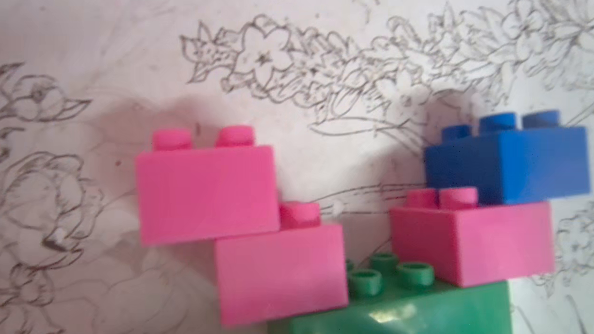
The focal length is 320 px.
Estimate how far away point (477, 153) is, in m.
0.095
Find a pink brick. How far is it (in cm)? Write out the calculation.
Position in the image: (471, 239)
Opposite edges: (469, 187), (473, 286)
Size in the image = √((473 - 469)² + (286 - 187)²) = 99 px
Actual size ≈ 2.6 cm
Distance = focal length × actual size / size in the image = 320 × 2.6 / 99 = 8.4 cm
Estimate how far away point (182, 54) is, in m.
0.100
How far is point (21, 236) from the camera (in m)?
0.091
